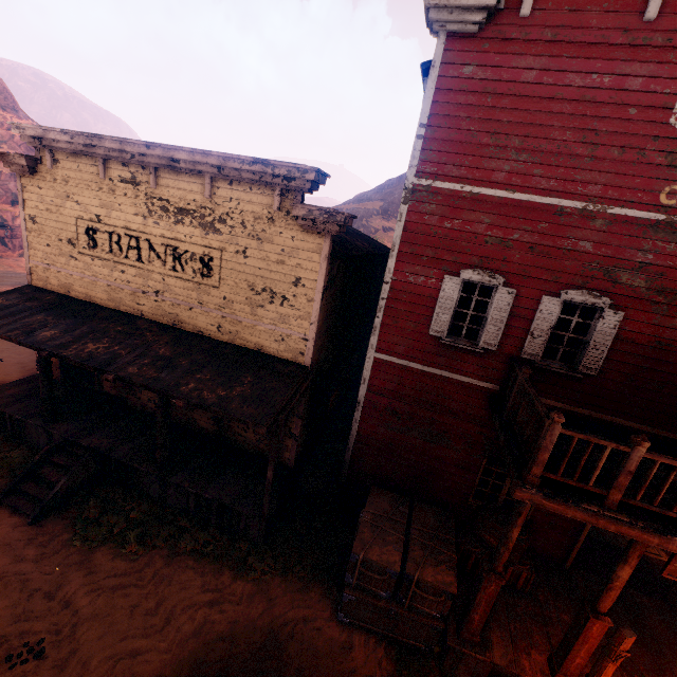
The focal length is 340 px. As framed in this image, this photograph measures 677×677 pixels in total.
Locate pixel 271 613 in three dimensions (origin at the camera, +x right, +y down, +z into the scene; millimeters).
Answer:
(-1411, 5765, 7109)

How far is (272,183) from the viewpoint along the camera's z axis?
786 centimetres

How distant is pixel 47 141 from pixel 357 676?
14724 mm

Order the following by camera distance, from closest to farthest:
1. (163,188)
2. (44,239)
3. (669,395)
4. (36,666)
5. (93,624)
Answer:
(36,666)
(93,624)
(669,395)
(163,188)
(44,239)

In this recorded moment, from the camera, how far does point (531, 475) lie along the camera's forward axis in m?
4.84

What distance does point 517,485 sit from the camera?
15.9 ft

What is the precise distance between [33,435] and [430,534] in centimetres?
1146

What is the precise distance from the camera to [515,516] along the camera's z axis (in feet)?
18.1

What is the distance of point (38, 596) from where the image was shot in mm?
6664

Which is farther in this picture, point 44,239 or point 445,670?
point 44,239

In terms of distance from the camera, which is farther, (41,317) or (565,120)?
(41,317)

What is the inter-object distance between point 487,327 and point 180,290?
26.4 feet

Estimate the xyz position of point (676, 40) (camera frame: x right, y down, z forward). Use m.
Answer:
(5.53, -4.88, 5.54)

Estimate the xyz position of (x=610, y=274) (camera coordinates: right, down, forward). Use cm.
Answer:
(530, -124, 658)

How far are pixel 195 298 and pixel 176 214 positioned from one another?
225 centimetres

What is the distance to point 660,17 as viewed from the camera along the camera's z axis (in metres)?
5.52

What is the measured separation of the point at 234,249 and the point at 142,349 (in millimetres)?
3520

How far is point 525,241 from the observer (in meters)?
6.86

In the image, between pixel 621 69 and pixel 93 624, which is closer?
pixel 621 69

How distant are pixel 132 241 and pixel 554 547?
13687 mm

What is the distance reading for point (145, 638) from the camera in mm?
6332

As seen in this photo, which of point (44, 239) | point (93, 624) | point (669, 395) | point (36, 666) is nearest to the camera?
point (36, 666)

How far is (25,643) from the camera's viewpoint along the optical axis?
5941 mm
